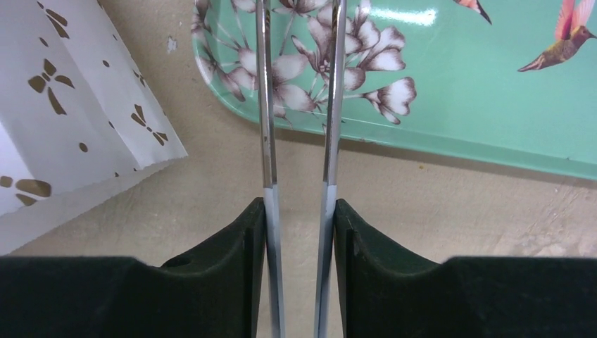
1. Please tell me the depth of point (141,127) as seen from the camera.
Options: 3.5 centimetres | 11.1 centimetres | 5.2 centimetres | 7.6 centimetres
11.1 centimetres
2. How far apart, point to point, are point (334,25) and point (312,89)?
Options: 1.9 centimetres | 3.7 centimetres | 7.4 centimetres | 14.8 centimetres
3.7 centimetres
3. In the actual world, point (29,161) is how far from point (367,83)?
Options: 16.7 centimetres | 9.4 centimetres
16.7 centimetres
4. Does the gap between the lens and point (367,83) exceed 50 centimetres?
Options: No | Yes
No
